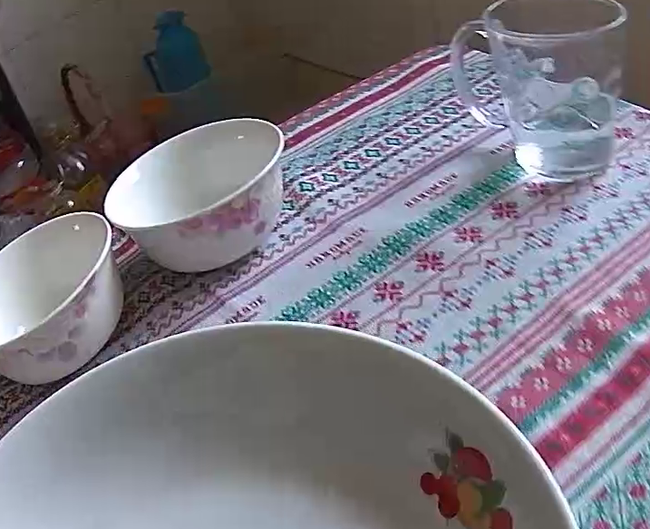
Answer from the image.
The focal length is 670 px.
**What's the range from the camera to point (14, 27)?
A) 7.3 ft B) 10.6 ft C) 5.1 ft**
C)

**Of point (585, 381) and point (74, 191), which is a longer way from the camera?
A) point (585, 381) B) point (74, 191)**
B)

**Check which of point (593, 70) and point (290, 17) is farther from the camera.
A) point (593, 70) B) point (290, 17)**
B)

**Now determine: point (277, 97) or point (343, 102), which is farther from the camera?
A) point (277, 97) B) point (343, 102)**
A)

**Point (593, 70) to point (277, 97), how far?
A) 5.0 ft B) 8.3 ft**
A)

